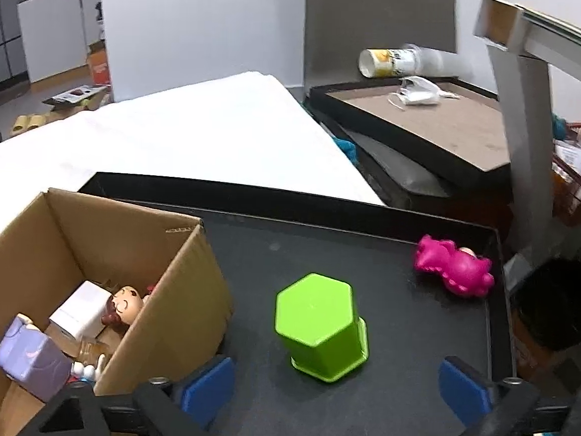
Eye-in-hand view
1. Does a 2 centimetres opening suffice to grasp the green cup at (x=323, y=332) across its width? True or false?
False.
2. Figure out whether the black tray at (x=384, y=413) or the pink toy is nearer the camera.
The black tray.
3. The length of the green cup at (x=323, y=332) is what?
6.8 centimetres.
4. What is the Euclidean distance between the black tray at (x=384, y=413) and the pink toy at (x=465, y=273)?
12.2 centimetres.
